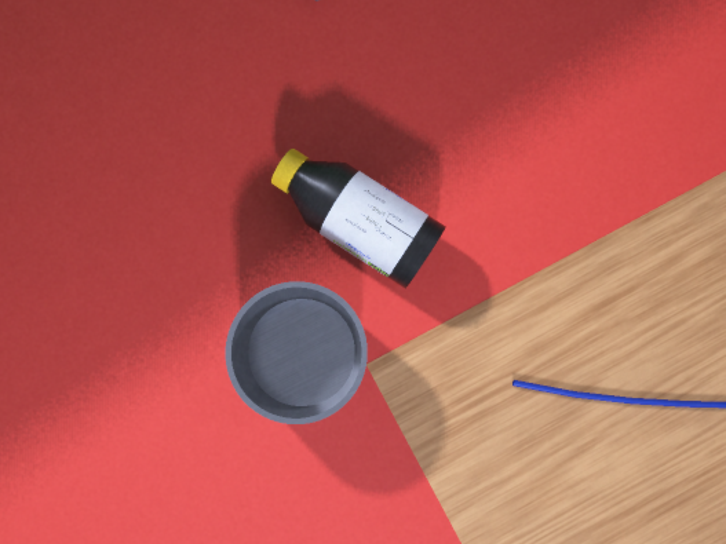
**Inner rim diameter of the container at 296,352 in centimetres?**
8.4

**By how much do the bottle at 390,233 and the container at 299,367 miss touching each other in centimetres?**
3.4

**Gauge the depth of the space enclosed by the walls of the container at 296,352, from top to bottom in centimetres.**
6.2

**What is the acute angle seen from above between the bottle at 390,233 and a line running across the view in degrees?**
33

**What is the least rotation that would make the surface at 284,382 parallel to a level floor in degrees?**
0

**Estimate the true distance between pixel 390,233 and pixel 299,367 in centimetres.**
12.1

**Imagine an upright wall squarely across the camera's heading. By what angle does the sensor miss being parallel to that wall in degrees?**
83

